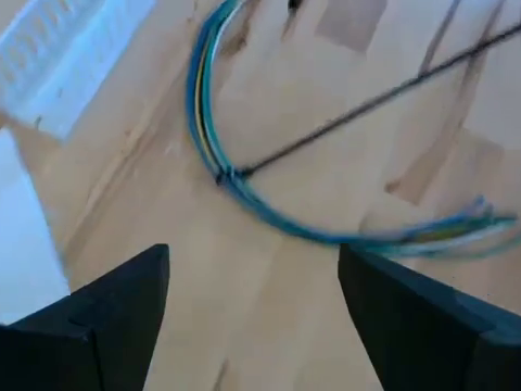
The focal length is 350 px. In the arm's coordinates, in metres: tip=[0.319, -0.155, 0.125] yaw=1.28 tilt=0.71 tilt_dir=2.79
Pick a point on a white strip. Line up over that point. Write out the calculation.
White strip: pixel (20, 278)
Where the gripper would land: (218, 296)
Offset right in the picture: about -0.130 m
Offset up in the picture: about 0.010 m
Picture right, in the arm's axes = (cos(yaw), sin(yaw)) = (cos(1.28), sin(1.28)) = (0.287, 0.958)
Picture up, in the arm's axes = (-sin(yaw), cos(yaw)) = (-0.958, 0.287)
Move = offset right * picture right + offset up * picture up = -0.130 * (0.287, 0.958) + 0.010 * (-0.958, 0.287) = (-0.047, -0.122) m
Target = tip + move = (0.319, -0.155) + (-0.047, -0.122) = (0.272, -0.277) m
Distance to move = sqrt((-0.047)^2 + (-0.122)^2) = 0.131 m
Lined up already (within 0.02 m)? 0.131 >= 0.02, so no
